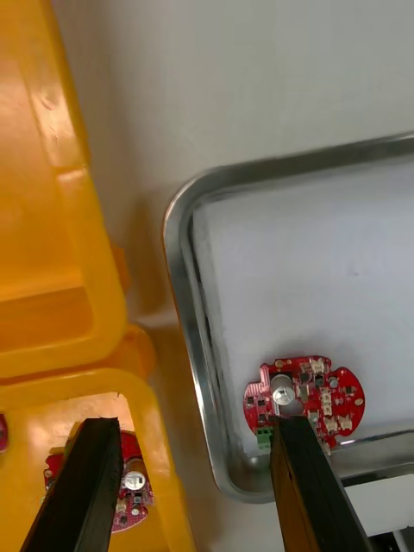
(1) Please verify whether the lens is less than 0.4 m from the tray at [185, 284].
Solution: Yes
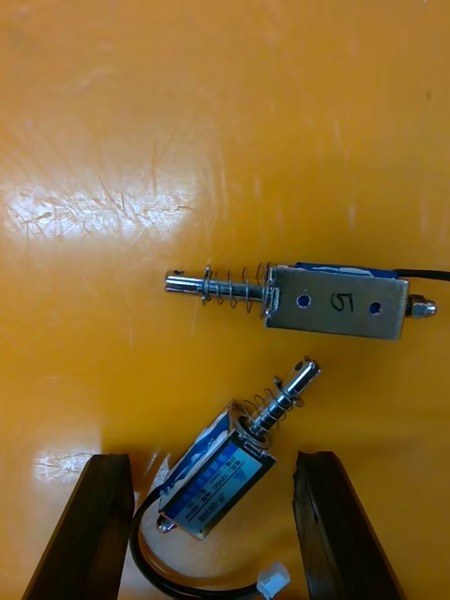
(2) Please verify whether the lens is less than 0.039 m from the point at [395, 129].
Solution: No
